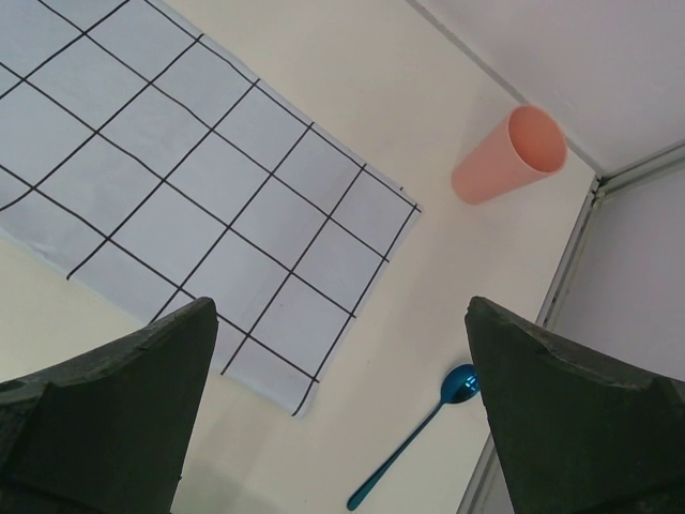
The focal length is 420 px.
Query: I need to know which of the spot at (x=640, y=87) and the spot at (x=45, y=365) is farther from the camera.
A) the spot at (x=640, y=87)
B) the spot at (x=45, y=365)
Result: A) the spot at (x=640, y=87)
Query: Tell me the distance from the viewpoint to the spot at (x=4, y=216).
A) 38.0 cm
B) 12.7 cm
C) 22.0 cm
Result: A) 38.0 cm
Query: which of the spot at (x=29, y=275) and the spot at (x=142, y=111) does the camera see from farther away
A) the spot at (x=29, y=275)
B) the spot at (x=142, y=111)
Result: B) the spot at (x=142, y=111)
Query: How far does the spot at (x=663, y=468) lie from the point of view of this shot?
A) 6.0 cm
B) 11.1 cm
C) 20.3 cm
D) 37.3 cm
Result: A) 6.0 cm
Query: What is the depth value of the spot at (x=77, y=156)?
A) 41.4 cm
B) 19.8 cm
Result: A) 41.4 cm
